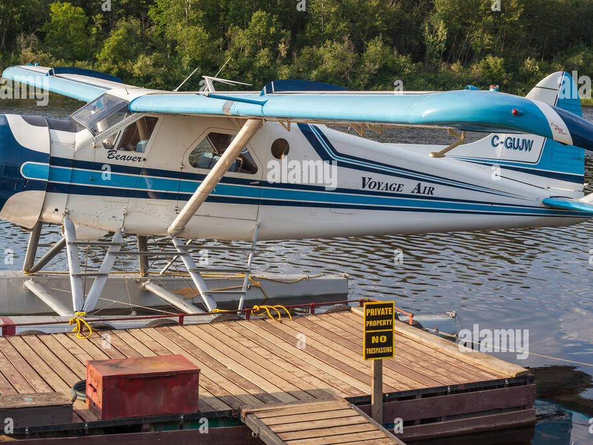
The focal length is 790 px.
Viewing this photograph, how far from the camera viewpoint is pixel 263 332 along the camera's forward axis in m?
8.90

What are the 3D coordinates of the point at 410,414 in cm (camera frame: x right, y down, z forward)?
(105, 175, 723)

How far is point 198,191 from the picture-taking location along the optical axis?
9.16 m

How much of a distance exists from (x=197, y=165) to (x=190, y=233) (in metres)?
0.85

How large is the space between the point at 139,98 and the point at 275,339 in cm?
313

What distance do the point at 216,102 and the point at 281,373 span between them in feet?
9.74

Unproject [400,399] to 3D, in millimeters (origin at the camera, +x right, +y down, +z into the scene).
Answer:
(953, 1625, 7242)

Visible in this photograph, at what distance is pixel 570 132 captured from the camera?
617 cm

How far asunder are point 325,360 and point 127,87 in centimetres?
433

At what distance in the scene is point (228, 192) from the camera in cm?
975

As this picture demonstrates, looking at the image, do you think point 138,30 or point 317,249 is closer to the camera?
point 317,249

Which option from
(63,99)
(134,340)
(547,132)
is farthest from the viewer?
(63,99)

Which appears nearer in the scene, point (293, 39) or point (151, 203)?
point (151, 203)

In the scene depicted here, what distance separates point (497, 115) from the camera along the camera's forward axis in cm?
559

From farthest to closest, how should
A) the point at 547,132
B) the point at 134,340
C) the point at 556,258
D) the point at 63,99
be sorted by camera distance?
the point at 63,99 > the point at 556,258 > the point at 134,340 > the point at 547,132

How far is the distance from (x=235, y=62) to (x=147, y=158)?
159 ft

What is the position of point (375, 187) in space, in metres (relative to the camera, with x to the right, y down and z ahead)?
(1.04, -0.46, 10.39)

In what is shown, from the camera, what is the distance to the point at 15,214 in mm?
8898

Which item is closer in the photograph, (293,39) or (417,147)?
(417,147)

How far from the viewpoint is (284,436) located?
20.1 feet

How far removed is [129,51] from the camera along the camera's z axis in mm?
55089

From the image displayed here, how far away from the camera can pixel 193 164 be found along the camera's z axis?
9.51 m

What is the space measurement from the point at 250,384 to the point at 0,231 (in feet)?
34.6
